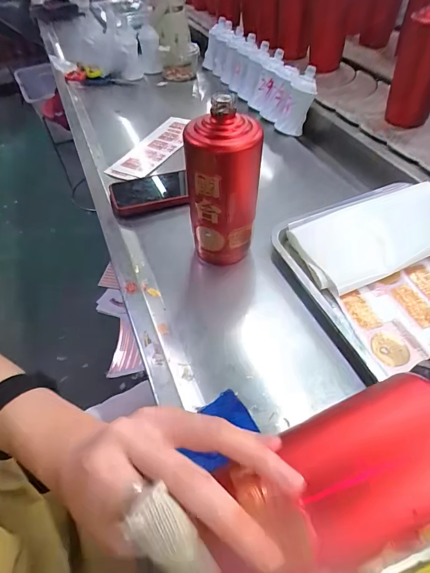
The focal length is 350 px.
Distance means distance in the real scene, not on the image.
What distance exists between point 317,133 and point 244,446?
73.3cm

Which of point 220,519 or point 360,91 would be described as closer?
point 220,519

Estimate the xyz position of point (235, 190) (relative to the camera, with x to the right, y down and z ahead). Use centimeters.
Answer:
(2.2, -10.2, 36.8)

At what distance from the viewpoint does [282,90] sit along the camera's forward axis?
2.446 ft

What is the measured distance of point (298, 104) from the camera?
2.370 ft

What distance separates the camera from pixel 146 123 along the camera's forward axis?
33.68 inches

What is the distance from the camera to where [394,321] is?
0.407 metres

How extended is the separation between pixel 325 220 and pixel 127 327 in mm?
448

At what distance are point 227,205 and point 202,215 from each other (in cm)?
3.9

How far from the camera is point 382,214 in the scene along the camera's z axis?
47.7cm

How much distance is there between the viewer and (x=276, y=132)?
2.521 ft

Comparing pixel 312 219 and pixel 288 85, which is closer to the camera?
pixel 312 219

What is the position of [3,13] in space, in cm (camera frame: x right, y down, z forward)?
(-115.5, -148.7, 189.1)

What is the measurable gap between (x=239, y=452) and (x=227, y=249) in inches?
11.71

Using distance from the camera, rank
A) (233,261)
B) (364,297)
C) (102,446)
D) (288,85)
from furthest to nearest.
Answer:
(288,85)
(233,261)
(364,297)
(102,446)

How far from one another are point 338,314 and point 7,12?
2.487 metres

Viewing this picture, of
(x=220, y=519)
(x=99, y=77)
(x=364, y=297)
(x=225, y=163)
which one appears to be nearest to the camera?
(x=220, y=519)

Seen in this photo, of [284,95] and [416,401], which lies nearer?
[416,401]

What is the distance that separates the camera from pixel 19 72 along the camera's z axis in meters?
2.174

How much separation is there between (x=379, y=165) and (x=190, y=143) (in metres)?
0.381

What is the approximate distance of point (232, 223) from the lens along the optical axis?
1.307 ft

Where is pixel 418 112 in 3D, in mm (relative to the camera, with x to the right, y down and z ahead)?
(393, -336, 670)

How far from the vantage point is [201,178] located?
371 mm
